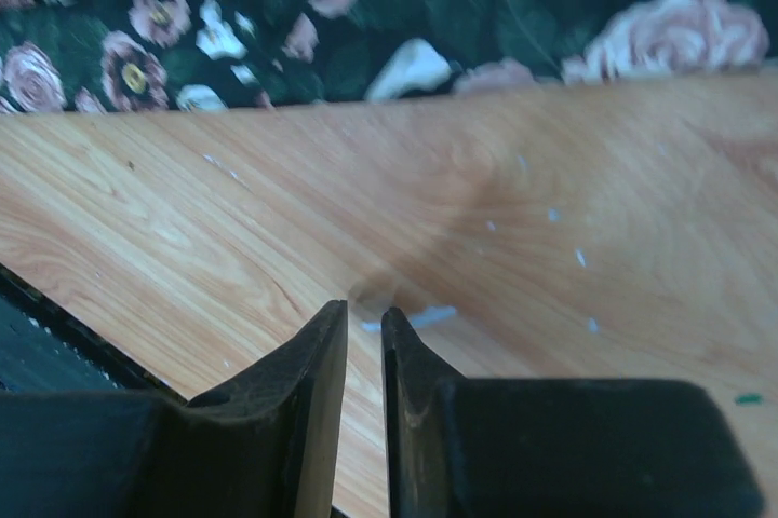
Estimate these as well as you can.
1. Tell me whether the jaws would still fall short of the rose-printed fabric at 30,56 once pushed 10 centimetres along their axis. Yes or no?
No.
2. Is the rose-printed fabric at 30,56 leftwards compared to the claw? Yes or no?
Yes.
